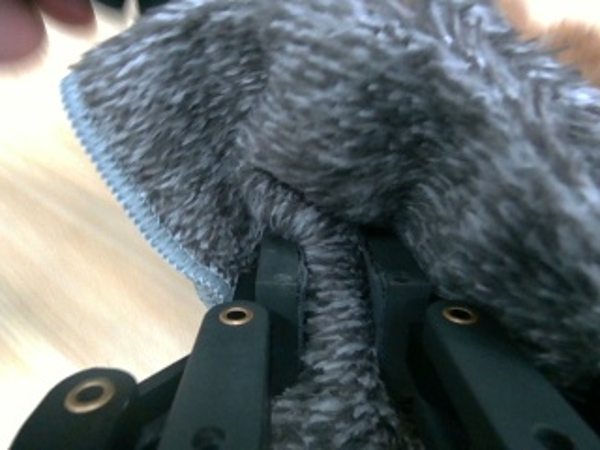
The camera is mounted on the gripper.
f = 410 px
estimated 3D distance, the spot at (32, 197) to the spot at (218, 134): 16 centimeters
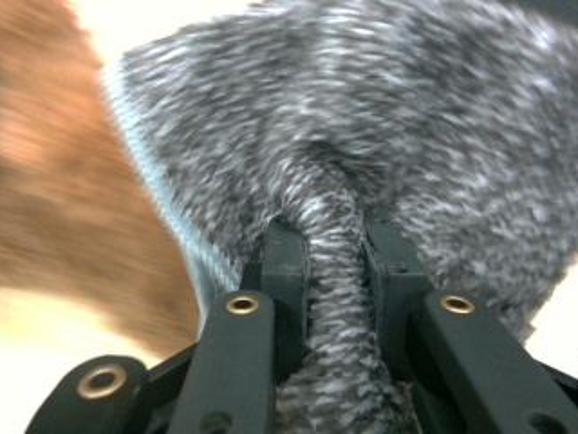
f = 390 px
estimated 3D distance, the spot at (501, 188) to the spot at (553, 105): 2 centimeters
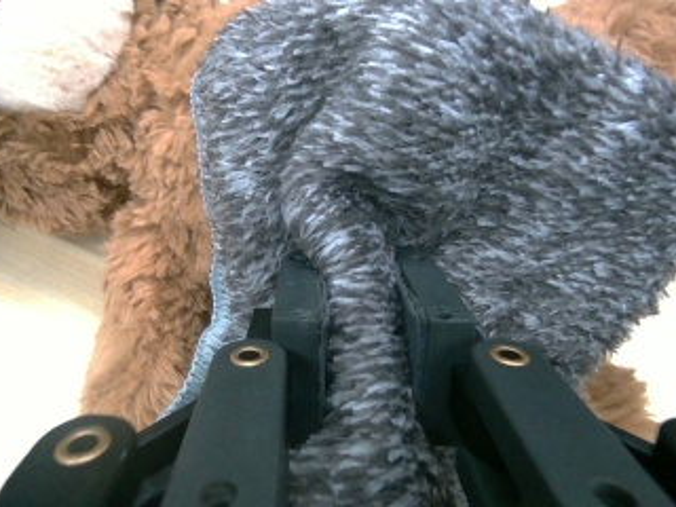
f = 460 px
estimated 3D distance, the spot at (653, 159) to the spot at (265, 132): 8 centimeters
